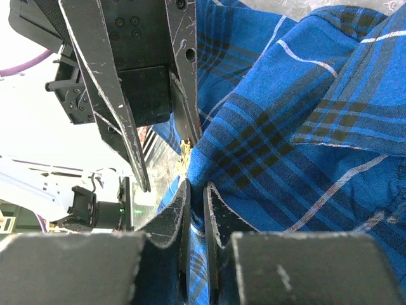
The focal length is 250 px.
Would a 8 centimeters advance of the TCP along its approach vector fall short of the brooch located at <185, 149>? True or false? False.
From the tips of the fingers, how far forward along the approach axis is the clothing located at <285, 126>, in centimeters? Approximately 3.5 centimeters.
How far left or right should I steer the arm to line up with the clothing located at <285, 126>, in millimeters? Right: 56 millimeters.
